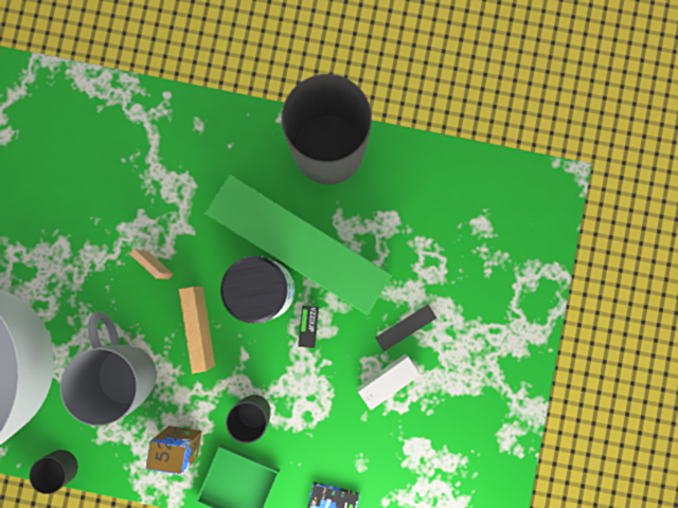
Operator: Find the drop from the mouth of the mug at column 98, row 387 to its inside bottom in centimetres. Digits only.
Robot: 9.0
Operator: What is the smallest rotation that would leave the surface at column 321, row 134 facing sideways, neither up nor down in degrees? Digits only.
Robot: 90
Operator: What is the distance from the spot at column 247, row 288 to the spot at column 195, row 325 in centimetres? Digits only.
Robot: 10.0
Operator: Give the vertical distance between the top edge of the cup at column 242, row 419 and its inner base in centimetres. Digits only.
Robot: 6.2
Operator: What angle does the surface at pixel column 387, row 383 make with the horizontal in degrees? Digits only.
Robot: 0
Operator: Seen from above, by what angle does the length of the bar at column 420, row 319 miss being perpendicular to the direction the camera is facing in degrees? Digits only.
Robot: 32
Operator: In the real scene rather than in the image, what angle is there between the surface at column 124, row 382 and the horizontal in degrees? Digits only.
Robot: 0
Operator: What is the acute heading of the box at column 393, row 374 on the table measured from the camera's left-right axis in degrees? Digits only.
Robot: 35
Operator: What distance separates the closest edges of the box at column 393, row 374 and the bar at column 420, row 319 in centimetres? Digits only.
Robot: 1.7
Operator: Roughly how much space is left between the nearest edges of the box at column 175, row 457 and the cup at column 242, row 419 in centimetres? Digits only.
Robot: 4.6
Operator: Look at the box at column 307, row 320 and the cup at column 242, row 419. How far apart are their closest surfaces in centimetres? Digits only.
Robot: 7.6
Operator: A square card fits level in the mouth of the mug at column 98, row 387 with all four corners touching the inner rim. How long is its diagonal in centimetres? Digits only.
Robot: 8.2
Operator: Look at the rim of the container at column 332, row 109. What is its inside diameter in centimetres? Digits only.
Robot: 9.2
